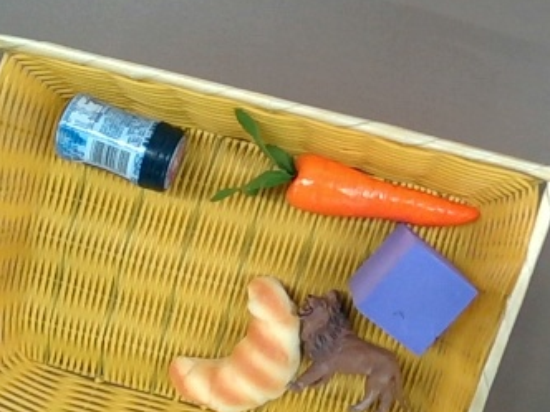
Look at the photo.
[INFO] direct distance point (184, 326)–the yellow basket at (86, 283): 8.3cm
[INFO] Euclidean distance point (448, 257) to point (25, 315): 33.4cm
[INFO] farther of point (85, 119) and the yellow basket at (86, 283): the yellow basket at (86, 283)
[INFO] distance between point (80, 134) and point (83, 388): 20.8cm
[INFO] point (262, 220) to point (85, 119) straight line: 14.5cm
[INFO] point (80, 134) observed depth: 43.7cm
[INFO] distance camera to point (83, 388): 51.5cm
